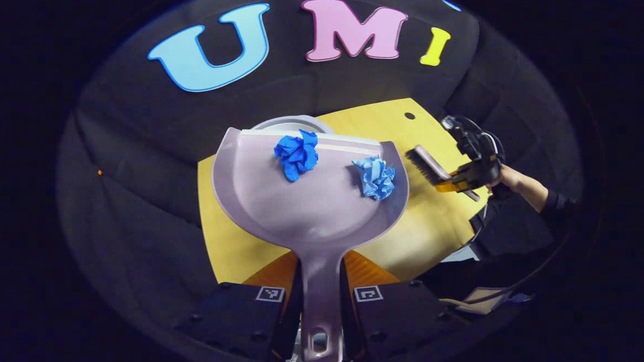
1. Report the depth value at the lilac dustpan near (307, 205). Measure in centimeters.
15.8cm
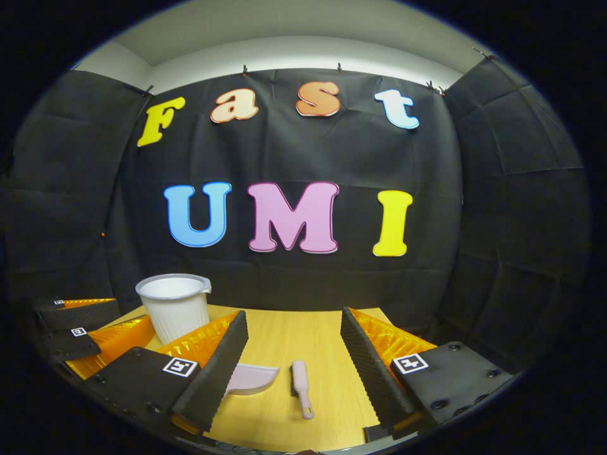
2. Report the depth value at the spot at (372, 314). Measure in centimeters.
54.1cm
